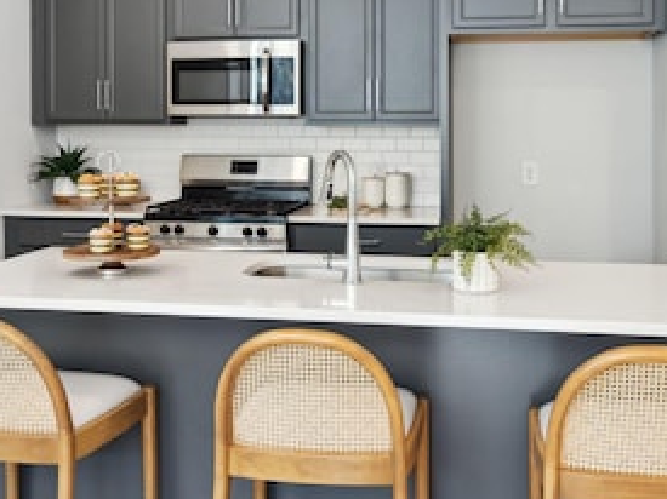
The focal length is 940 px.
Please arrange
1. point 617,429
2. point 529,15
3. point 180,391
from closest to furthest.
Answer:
point 617,429
point 180,391
point 529,15

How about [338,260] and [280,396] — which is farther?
[338,260]

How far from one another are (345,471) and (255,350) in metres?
0.35

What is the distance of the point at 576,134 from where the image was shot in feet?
16.5

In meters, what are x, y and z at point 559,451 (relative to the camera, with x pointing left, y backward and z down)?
(-0.48, -2.06, 0.42)

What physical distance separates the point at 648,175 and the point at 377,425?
10.8 ft

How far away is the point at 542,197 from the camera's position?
5.12 metres

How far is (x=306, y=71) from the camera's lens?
4875 millimetres

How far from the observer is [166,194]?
213 inches

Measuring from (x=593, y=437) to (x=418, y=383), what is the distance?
67 cm

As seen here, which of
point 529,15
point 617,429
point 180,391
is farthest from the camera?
point 529,15

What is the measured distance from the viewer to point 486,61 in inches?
200

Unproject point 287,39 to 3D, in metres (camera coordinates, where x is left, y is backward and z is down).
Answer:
(0.24, -4.86, -1.11)

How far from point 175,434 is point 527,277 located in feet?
3.71

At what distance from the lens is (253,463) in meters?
2.22

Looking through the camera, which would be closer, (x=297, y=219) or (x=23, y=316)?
(x=23, y=316)

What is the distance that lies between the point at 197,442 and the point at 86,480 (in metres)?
0.38

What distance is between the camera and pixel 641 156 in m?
4.95

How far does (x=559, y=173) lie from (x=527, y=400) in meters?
2.69

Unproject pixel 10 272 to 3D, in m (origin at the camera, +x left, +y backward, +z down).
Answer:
(0.98, -2.89, 0.06)

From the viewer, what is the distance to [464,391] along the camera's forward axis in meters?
2.64

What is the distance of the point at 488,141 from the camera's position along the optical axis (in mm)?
5128
